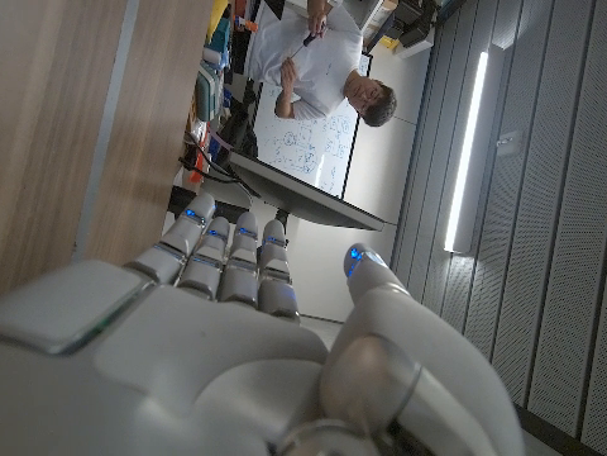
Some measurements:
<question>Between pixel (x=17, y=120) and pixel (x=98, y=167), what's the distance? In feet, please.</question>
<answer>0.3</answer>
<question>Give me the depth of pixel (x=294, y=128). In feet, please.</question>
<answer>6.8</answer>
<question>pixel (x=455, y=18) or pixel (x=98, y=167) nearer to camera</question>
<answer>pixel (x=98, y=167)</answer>
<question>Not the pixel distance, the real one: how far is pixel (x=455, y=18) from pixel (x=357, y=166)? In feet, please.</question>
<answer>4.7</answer>
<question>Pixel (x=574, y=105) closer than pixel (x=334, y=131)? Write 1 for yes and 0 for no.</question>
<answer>1</answer>
